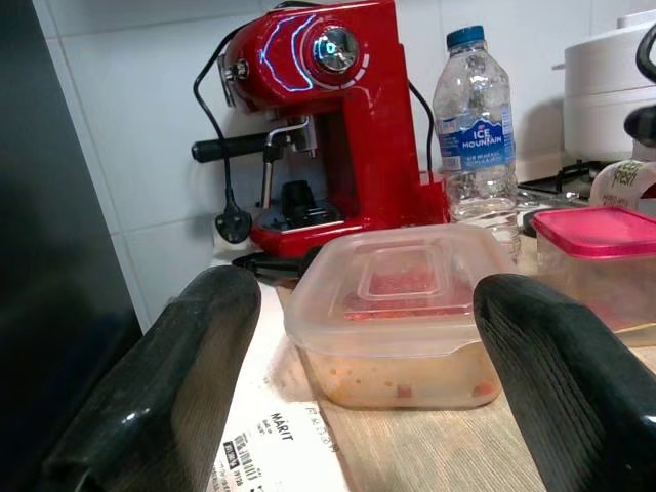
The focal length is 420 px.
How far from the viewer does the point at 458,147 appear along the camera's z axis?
359mm

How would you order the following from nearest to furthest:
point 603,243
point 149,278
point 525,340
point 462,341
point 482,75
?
point 525,340 → point 462,341 → point 603,243 → point 482,75 → point 149,278

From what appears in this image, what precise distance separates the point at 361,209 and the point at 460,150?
0.549 ft

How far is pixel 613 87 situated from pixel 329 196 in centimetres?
41.3

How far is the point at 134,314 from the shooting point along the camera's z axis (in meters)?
0.70

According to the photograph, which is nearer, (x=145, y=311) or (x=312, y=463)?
(x=312, y=463)

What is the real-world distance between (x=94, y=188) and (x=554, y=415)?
0.70 m

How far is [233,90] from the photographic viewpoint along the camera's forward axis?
1.645 feet

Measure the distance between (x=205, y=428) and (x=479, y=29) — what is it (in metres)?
0.37

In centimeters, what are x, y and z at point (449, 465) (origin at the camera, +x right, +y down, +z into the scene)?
(5.3, 9.9, 18.9)

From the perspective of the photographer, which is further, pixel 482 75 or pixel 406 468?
pixel 482 75

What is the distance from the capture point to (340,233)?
1.607 ft

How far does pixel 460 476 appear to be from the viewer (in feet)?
0.60

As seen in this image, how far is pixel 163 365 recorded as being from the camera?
0.203ft

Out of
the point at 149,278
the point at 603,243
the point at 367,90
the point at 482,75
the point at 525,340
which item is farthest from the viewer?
the point at 149,278

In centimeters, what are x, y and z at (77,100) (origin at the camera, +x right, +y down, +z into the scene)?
(-36.7, -21.3, 59.5)

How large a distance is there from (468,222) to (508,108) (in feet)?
0.33

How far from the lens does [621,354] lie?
62 millimetres

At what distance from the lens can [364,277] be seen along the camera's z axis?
0.944 feet

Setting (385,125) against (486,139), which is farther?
(385,125)

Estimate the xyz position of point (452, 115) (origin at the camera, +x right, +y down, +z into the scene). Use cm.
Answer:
(10.2, -11.3, 35.4)

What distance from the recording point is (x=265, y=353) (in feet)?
1.00

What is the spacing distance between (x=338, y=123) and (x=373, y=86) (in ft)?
0.20
